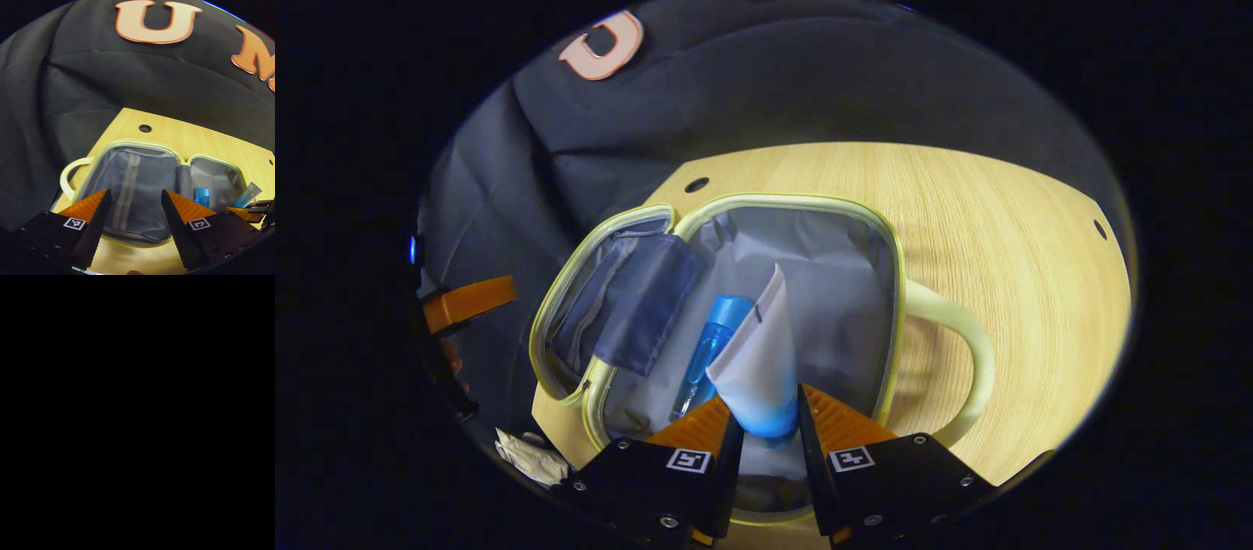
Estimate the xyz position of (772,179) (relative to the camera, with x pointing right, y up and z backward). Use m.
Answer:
(0.008, 0.192, -0.370)

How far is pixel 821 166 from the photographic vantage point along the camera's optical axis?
356 millimetres

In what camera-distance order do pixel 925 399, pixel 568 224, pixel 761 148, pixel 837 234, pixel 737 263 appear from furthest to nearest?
pixel 568 224 > pixel 761 148 > pixel 737 263 > pixel 837 234 > pixel 925 399

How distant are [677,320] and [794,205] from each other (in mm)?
173

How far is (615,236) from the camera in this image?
33.1cm

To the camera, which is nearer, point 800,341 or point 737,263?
point 800,341

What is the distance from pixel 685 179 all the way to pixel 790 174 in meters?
0.25

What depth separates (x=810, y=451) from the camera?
0.07m

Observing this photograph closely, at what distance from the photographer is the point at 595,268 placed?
334mm

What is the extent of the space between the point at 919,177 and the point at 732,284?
12.43 inches

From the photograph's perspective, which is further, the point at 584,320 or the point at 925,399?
the point at 584,320

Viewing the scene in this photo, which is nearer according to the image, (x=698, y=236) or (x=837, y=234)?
(x=837, y=234)

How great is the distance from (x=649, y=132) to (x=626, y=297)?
47.9 cm

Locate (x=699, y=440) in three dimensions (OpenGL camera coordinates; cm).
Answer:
(-2.9, -7.5, -8.0)

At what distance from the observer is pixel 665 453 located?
0.06 metres

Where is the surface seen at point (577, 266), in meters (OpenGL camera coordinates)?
(-0.312, 0.029, -0.317)

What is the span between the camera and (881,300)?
19.7 cm

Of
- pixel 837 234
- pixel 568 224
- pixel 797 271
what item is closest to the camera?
pixel 837 234

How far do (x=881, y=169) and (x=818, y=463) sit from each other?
39.7 cm

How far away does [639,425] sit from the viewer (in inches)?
7.22

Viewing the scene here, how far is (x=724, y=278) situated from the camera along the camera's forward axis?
0.27 meters

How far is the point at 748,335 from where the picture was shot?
8.8 centimetres

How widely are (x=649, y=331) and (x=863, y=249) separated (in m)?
0.21
